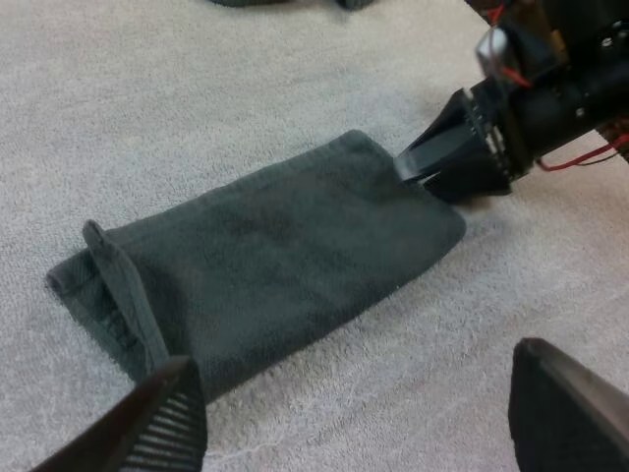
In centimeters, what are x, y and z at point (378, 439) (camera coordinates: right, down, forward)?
(3.1, 11.6, 36.1)

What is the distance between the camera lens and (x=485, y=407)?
0.397 m

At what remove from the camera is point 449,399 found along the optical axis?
39.3 centimetres

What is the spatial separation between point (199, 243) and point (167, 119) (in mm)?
127

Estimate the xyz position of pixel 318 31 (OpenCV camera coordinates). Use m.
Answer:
(-0.009, -0.218, 0.612)

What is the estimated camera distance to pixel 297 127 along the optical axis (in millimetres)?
513

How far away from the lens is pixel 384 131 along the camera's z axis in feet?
1.792

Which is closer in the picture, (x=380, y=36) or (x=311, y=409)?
(x=311, y=409)

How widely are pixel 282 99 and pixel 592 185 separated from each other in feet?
1.030

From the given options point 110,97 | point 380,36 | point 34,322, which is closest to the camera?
point 34,322

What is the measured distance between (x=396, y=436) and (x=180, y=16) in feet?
1.371

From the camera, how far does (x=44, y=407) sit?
31.6 cm

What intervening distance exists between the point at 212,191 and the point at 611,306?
0.333 meters

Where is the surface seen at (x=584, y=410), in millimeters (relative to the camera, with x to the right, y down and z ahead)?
(33, 21, 77)

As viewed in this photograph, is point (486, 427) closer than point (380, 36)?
Yes

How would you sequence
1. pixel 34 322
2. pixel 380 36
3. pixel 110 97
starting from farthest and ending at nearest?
pixel 380 36 → pixel 110 97 → pixel 34 322

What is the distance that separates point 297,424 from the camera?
35.2 cm

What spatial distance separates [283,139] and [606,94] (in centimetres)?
24.3

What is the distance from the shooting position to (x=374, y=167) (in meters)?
0.493

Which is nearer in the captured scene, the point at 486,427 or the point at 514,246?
the point at 486,427

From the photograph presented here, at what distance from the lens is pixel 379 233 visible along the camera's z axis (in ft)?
1.459

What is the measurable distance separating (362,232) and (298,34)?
26.2cm

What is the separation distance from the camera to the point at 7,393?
314 millimetres
